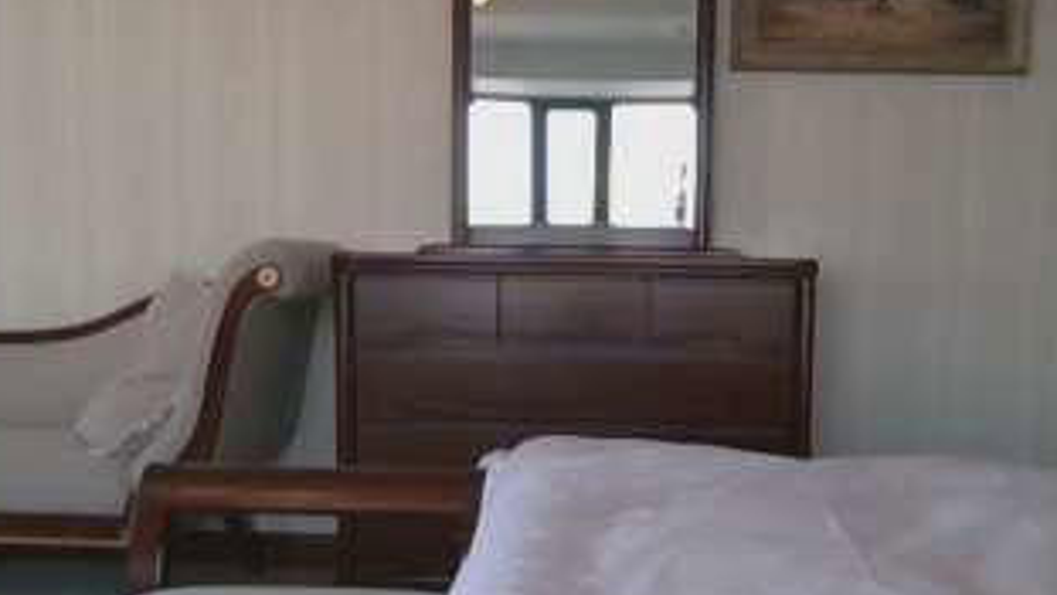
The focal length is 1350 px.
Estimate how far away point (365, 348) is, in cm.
323.8
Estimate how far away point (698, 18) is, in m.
3.566
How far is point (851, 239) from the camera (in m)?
3.670
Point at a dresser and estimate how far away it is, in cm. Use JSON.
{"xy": [474, 348], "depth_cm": 323.5}
